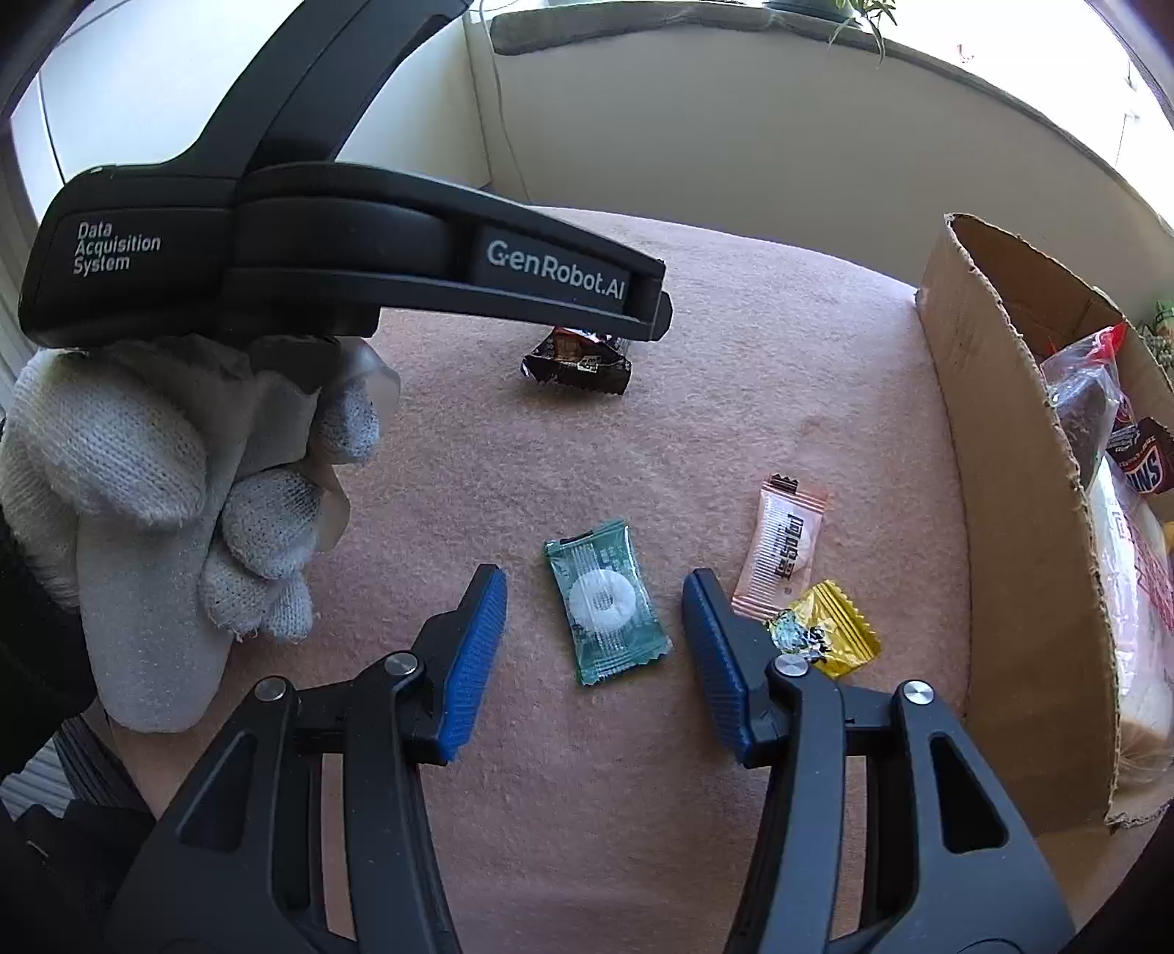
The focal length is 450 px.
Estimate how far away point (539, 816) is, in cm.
8.6
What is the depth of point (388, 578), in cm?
13.0
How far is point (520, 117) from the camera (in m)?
0.56
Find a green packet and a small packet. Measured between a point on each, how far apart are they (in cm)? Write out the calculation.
Green packet: pixel (617, 630), depth ≈ 11.4 cm
Small packet: pixel (821, 627), depth ≈ 10.4 cm
Difference in the image plane ≈ 5.5 cm
Depth difference = 11.4 - 10.4 = 1.0 cm
Total distance = sqrt(difference in the image plane^2 + depth difference^2) = sqrt(5.5^2 + 1.0^2) = 5.6 cm
